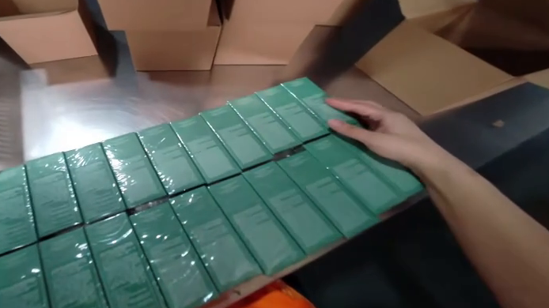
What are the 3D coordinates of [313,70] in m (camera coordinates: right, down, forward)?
(0.095, -0.262, 0.638)

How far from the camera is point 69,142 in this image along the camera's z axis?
42.9 cm

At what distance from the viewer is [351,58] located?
64.7cm

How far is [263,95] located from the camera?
405mm

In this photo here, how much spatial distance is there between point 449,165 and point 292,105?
0.180m

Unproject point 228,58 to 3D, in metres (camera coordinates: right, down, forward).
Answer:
(-0.070, -0.226, 0.430)

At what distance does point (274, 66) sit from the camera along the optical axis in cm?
48.7

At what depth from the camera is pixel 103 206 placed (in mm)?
268

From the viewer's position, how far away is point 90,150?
281 mm

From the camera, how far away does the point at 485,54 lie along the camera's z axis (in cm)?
52.9

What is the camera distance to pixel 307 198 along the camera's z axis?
0.358m

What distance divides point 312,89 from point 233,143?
18.3 centimetres

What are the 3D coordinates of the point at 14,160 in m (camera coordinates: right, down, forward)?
(-0.366, 0.031, 0.273)

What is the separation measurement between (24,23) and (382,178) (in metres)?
0.666

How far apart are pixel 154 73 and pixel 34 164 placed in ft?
0.903

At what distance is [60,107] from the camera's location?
1.277 feet
